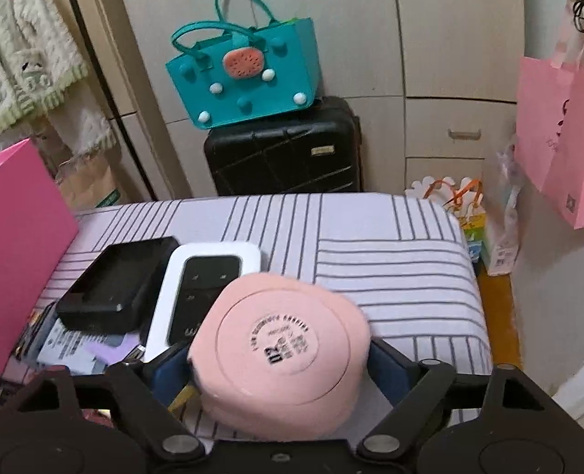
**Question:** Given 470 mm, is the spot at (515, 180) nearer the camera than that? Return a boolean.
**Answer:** false

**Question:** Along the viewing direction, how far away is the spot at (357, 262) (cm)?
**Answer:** around 20.9 cm

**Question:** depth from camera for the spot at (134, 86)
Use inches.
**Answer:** around 40.4 in

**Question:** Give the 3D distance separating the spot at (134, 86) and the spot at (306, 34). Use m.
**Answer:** around 0.680 m

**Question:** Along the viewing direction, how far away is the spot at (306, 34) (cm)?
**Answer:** around 67.6 cm

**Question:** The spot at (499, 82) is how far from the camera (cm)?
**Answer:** around 72.6 cm

